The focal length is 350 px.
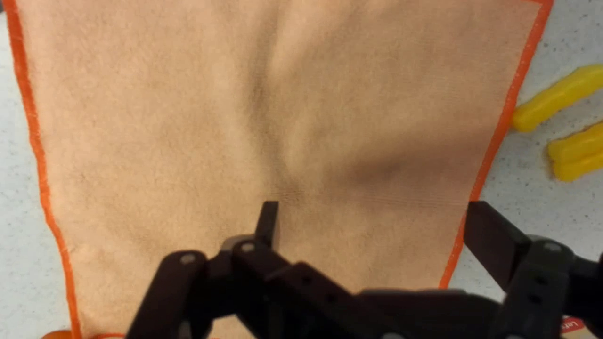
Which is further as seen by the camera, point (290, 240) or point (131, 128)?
point (290, 240)

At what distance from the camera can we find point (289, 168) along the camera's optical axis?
21.3 cm

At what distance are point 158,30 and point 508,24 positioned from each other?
18.2cm

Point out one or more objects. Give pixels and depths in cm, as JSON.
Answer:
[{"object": "cloth", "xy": [156, 141], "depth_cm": 20.3}]

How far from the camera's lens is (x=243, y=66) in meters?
0.186

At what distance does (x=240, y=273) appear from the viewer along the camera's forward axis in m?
0.109

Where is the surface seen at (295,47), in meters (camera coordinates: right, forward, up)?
(-0.004, 0.183, 0.065)

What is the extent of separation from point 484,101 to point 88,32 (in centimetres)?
21.7

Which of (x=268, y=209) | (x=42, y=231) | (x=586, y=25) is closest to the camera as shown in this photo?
(x=268, y=209)

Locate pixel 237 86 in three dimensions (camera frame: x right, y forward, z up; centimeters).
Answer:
(-3.6, 19.0, 4.7)

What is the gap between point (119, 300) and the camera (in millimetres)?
255

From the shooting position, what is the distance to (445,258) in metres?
0.248

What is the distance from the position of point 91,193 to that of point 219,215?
0.080 m

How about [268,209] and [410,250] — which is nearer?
[268,209]

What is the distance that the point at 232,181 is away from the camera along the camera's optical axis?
215mm

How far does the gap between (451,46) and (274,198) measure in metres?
0.134

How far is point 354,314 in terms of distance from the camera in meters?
0.077

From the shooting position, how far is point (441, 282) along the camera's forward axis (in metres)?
0.258
